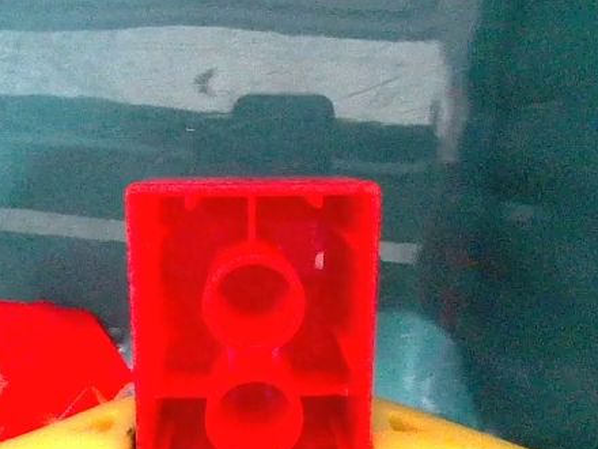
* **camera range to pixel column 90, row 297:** 4.5 inches
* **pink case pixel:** Pink case not found
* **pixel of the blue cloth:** Blue cloth not visible
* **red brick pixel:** column 250, row 339
